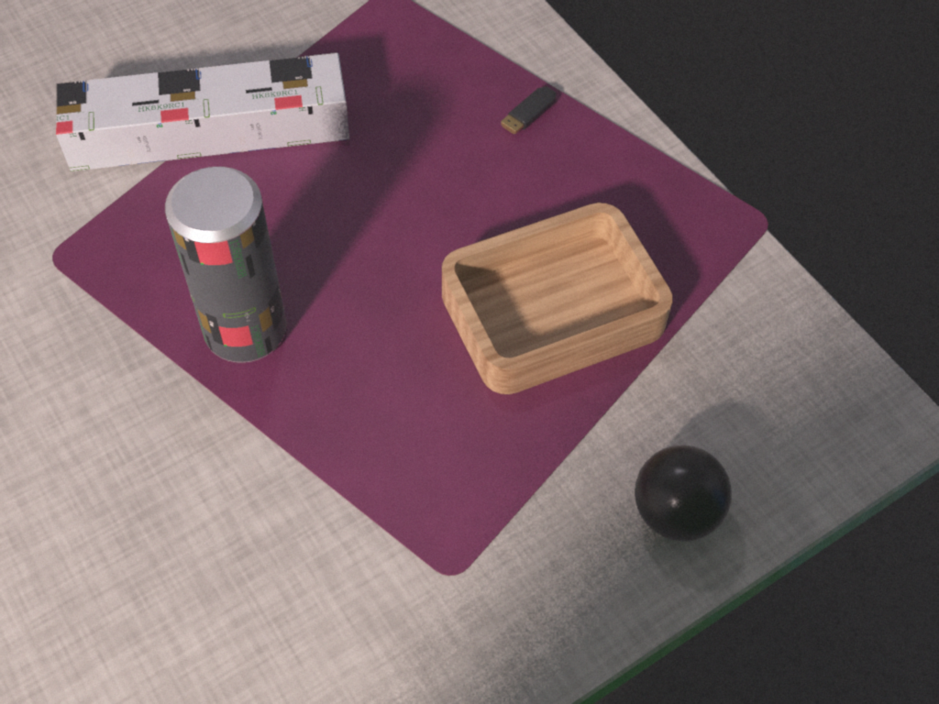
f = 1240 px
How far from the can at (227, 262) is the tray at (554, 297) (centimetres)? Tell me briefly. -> They're about 22.5 centimetres apart.
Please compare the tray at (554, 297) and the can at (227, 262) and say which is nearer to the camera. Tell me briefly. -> The can is closer to the camera.
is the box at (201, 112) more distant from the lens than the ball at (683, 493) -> Yes
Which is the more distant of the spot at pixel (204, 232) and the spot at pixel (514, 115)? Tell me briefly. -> The spot at pixel (514, 115) lies farther out.
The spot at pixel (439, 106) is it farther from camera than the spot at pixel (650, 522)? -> Yes
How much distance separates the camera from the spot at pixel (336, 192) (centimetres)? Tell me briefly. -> Depth: 85.7 centimetres.
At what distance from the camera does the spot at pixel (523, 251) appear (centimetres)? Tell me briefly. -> The spot at pixel (523, 251) sits about 81.4 centimetres away.
